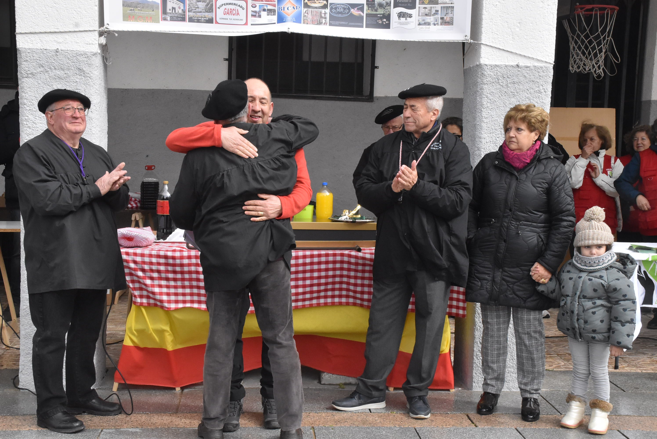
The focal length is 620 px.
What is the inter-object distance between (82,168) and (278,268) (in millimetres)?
1210

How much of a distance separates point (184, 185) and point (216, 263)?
0.40m

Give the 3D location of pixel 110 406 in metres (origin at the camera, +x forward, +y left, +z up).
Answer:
(3.44, 1.21, -1.05)

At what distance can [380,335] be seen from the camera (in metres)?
3.54

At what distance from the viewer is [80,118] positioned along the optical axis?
3.23 metres

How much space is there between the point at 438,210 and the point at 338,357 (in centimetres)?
127

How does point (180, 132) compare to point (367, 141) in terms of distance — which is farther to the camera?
point (367, 141)

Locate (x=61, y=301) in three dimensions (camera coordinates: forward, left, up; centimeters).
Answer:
(318, 138, -43)

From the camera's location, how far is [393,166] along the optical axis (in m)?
3.45

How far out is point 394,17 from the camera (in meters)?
3.81

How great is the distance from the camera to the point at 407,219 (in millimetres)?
3352

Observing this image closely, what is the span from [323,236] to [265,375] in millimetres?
1161

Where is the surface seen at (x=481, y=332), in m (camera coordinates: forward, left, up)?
(3.89, -0.97, -0.72)

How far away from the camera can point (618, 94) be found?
24.6 feet

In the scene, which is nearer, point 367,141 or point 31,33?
point 31,33

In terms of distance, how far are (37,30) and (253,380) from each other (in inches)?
98.8

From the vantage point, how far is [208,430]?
2.99 metres

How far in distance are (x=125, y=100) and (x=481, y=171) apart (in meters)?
5.07

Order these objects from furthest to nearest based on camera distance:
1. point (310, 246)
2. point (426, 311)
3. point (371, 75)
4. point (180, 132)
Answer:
point (371, 75), point (310, 246), point (426, 311), point (180, 132)

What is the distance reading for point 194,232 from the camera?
119 inches

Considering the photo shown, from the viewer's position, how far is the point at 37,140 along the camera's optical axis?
124 inches

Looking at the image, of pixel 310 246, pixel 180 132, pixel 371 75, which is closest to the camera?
pixel 180 132

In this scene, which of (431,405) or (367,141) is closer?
(431,405)
